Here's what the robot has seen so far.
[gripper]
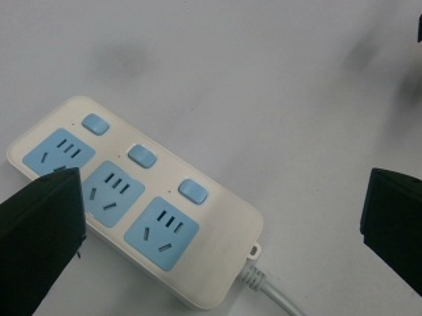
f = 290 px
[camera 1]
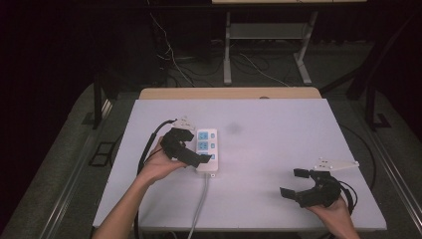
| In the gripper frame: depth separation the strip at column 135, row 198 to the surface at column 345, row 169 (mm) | 74 |
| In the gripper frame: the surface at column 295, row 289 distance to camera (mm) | 197 |
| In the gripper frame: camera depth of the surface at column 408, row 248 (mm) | 75 |
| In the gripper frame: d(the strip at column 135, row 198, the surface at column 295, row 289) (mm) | 124 |
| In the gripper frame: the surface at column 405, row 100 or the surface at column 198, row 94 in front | surface at column 198, row 94 |
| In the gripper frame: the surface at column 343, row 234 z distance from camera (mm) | 222 |
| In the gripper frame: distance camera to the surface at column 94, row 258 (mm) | 183 |
